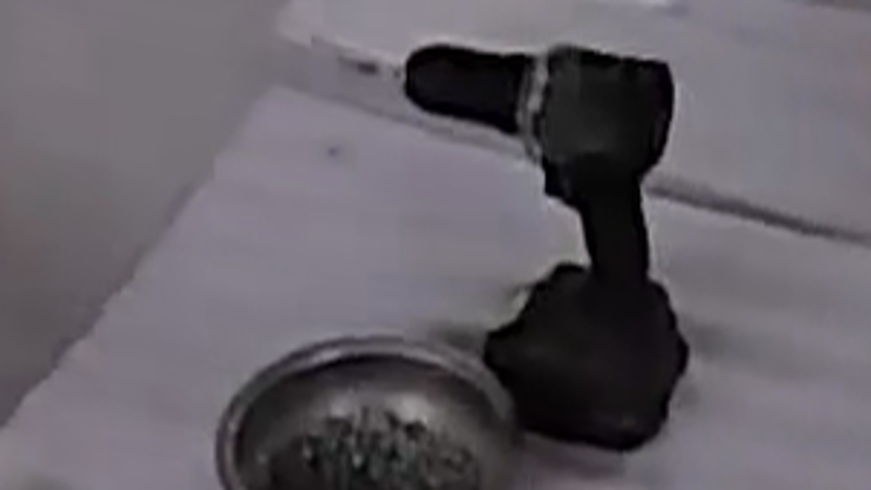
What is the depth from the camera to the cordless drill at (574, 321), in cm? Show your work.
Opposite edges: (569, 45), (587, 447)
Actual size across the view: about 25.1 cm
Size in pixels = sqrt((587 - 569)^2 + (447 - 45)^2) = 402 px
Focal length: about 2280 px
Depth = focal length * actual size / size in pixels = 2280 * 25.1 / 402 = 142.4 cm
